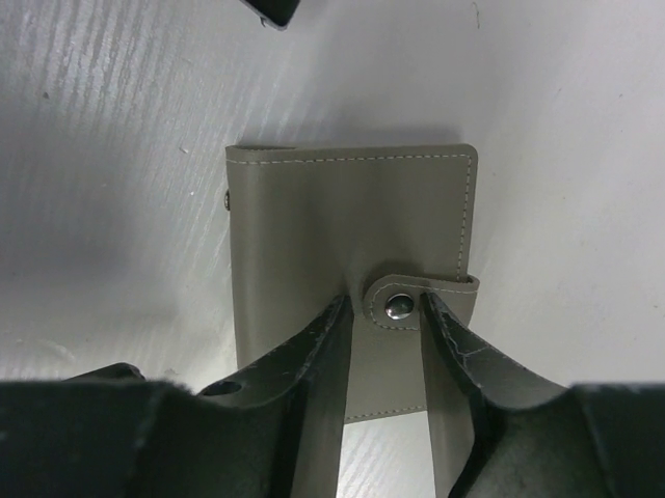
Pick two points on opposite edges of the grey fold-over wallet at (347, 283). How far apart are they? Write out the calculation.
True span ≈ 8.6 cm
Edges: (233, 285), (477, 281)
Span in the image = √((477 − 233)² + (285 − 281)²) = 244 px
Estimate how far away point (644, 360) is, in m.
0.220
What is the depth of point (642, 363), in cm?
22.1
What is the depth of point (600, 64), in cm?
15.6
